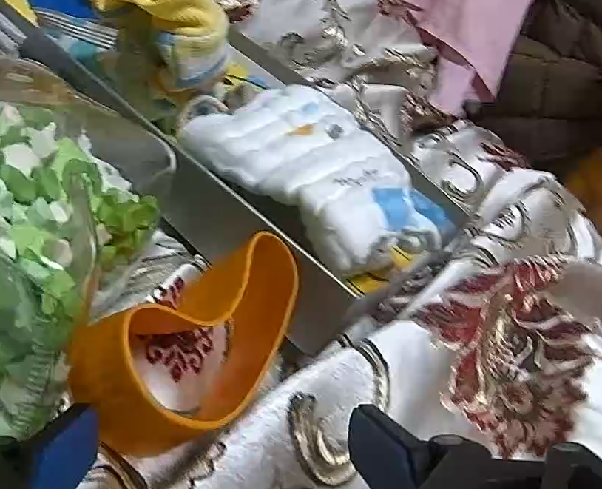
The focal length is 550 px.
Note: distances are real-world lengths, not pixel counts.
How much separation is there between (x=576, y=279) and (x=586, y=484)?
0.297 m

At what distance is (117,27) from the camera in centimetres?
24.7

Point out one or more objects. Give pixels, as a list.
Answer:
- orange soft band (188, 351)

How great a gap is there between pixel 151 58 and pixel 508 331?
231mm

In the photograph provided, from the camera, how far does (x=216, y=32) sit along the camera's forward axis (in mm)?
254

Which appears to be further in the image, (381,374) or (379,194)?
(379,194)

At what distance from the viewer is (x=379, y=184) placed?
25.7cm

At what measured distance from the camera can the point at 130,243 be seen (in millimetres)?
185

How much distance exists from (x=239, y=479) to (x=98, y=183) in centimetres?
10.9

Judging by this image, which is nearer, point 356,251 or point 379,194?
point 356,251

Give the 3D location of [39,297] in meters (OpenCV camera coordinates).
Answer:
(-0.064, 0.013, 0.124)

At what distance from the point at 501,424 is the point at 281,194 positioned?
148mm

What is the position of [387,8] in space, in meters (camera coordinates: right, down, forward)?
(0.116, -0.296, 0.641)

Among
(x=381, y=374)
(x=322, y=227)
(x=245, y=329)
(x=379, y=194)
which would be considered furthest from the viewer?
(x=379, y=194)

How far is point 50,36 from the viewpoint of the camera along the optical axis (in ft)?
0.852

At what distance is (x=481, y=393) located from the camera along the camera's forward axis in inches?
9.54

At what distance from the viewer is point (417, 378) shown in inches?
8.39

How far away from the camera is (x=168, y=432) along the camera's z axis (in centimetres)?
13.6
